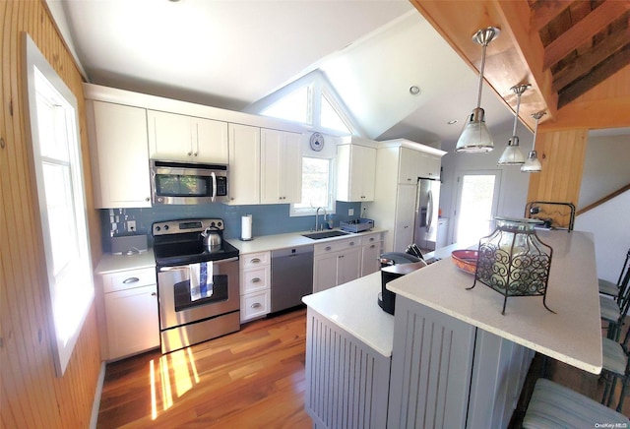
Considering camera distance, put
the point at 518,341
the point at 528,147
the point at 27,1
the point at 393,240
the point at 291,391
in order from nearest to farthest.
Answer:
1. the point at 518,341
2. the point at 27,1
3. the point at 291,391
4. the point at 393,240
5. the point at 528,147

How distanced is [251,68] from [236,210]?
1522mm

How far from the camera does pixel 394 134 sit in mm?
4309

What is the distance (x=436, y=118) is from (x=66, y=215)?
4555 mm

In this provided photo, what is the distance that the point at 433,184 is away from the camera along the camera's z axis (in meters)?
4.54

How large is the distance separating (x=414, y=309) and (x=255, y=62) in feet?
7.62

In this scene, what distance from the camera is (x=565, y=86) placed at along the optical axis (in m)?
3.02

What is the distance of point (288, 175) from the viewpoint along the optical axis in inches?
123

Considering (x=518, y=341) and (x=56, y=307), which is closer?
(x=518, y=341)

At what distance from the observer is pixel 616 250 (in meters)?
3.46

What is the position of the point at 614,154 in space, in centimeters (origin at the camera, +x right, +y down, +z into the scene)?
(488, -97, 414)

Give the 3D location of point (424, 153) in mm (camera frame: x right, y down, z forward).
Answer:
(1863, -1028, 4316)

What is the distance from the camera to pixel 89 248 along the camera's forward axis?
1.85 meters

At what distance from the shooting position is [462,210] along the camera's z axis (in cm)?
587

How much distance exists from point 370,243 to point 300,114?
213cm

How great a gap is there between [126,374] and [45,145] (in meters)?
1.79

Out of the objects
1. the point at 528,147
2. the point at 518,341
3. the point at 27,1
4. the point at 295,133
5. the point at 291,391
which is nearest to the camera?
the point at 518,341

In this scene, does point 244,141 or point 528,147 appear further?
point 528,147

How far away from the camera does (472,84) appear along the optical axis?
10.6ft

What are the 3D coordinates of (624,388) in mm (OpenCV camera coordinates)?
(1648, 925, 1354)

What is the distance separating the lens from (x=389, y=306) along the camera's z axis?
4.58ft

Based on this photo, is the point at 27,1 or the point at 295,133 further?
the point at 295,133

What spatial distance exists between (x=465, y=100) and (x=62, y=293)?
4.72 meters
